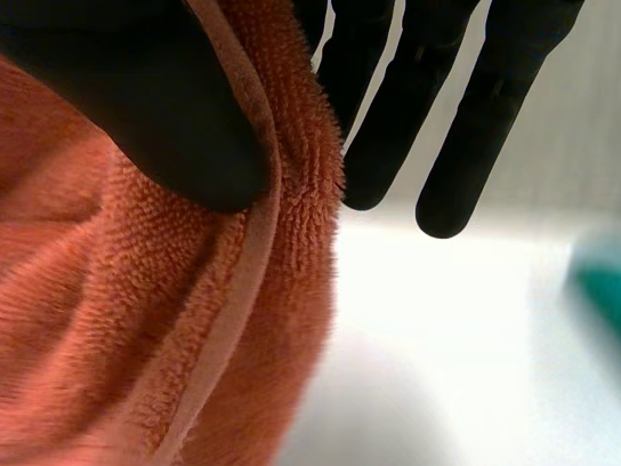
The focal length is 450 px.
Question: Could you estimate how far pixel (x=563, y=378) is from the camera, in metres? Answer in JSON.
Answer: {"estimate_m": 0.301}

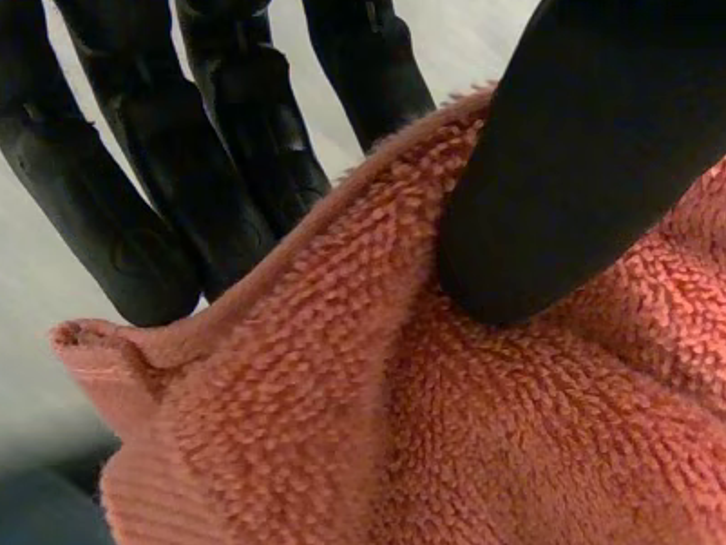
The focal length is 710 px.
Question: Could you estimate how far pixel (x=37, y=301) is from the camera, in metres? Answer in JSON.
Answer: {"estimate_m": 0.529}

